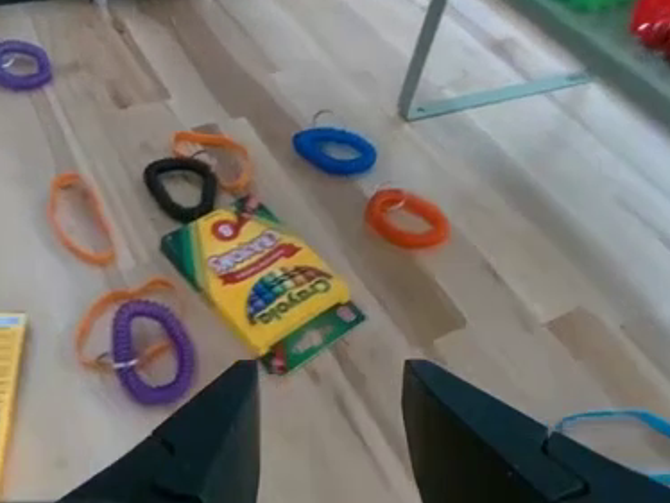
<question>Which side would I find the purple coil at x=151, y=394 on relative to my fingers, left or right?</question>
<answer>left</answer>
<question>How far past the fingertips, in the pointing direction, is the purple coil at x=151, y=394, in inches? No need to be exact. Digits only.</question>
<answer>6</answer>
